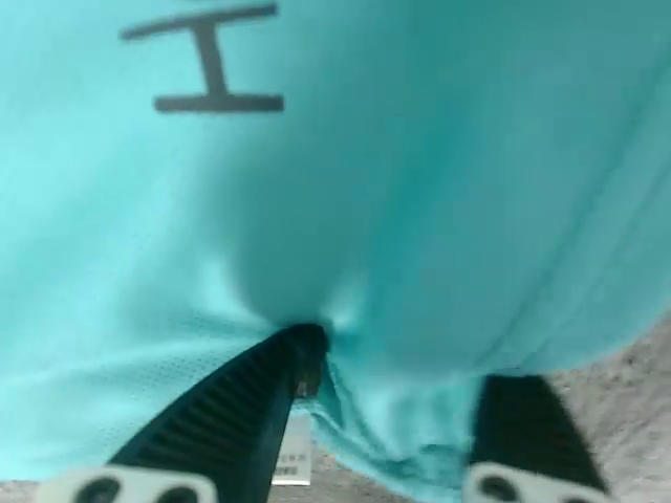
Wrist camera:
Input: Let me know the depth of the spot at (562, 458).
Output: Approx. 8.3 cm
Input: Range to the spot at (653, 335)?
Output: Approx. 12.5 cm
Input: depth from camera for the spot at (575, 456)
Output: Approx. 8.3 cm
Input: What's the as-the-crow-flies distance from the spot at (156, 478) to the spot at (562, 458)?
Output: Approx. 6.7 cm
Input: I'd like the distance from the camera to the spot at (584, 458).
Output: Approx. 8.3 cm
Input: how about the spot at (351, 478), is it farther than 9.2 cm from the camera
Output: Yes
